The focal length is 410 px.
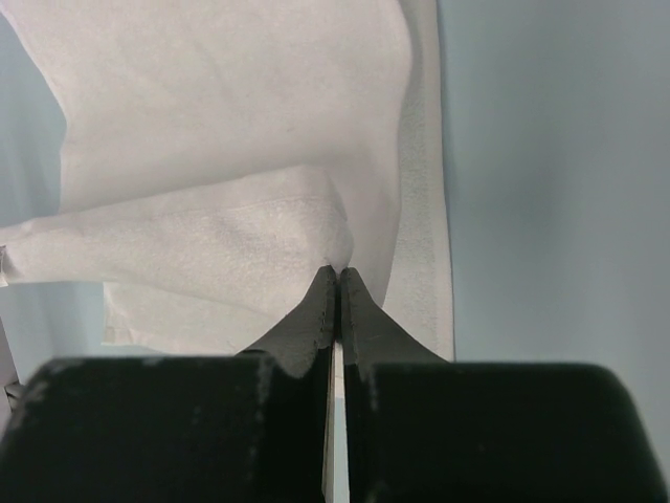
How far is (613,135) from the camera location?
0.158 metres

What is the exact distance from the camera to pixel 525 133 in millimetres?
175

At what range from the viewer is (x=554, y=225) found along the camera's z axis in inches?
6.93

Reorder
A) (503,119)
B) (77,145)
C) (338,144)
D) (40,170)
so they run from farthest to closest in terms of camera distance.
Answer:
(40,170)
(77,145)
(338,144)
(503,119)

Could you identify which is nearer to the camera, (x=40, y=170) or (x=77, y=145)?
(x=77, y=145)

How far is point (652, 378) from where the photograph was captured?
16.6 cm

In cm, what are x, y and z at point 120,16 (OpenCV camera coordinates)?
(-16.6, -18.1, 30.7)

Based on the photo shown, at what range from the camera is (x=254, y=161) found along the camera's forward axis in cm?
26.9

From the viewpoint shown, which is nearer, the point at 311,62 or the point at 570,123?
the point at 570,123

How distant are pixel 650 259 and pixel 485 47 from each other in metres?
0.111

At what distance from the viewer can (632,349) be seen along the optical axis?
0.168 metres

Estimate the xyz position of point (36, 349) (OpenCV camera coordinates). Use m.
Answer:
(-0.444, 0.138, 0.592)

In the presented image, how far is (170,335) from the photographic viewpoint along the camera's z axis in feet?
1.211

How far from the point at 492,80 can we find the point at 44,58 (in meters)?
0.399

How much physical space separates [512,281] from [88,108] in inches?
14.68

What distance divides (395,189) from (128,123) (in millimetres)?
247

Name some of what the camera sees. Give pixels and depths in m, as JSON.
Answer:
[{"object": "cloth", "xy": [229, 115], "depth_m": 0.275}]

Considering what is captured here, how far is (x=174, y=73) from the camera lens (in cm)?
29.4
